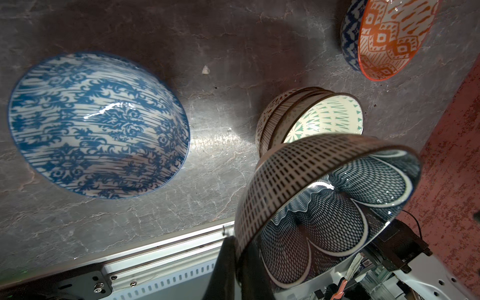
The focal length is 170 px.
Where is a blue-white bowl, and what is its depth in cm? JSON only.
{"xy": [99, 122], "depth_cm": 16.7}
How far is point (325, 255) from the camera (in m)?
0.134
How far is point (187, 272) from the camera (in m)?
0.336
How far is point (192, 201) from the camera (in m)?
0.266
